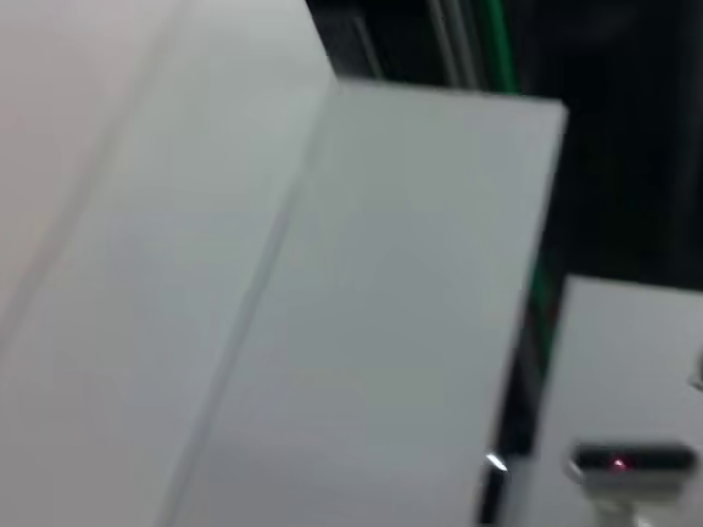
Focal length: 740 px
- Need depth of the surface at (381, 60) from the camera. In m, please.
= 3.15
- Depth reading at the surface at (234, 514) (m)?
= 0.96
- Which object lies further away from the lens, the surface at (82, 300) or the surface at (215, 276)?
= surface at (215, 276)
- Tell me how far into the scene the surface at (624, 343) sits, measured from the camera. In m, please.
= 1.54
